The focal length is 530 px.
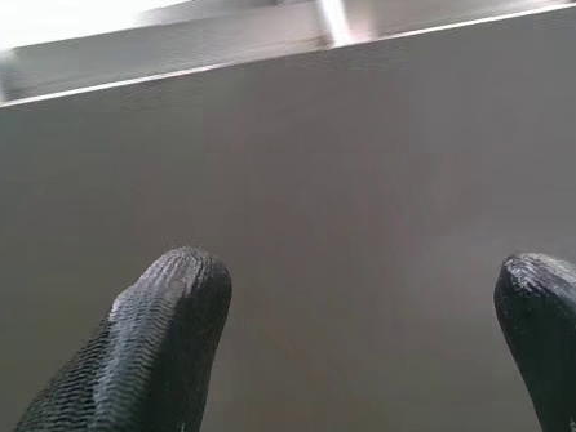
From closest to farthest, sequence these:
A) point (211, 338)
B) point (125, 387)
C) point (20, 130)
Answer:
point (125, 387) → point (211, 338) → point (20, 130)

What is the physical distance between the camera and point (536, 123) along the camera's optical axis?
0.871 feet

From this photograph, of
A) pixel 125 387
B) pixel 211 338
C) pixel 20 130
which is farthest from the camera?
pixel 20 130

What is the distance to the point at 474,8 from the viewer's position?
342 millimetres

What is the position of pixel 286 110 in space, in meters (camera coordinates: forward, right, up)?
(0.235, -0.001, 0.047)

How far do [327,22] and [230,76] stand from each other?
0.369 feet

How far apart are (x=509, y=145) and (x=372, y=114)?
78mm

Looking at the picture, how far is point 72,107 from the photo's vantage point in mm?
217

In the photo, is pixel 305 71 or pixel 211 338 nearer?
pixel 211 338

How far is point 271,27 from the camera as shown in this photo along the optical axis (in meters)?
0.32

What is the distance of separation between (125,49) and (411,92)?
16.1 centimetres

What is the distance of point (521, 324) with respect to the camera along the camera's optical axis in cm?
8.8

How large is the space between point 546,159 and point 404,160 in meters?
0.08

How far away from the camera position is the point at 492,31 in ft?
0.83

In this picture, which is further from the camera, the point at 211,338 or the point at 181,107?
the point at 181,107

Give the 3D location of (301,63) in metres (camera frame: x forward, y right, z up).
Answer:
(0.234, 0.006, 0.068)

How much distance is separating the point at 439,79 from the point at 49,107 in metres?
0.17

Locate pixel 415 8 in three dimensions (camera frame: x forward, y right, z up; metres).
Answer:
(0.332, 0.082, 0.134)

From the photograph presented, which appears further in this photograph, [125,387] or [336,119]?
[336,119]

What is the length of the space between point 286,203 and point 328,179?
0.075 feet

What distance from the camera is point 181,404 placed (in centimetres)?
7.4

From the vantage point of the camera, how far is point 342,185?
246 mm

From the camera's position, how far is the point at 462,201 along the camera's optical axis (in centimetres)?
26.2
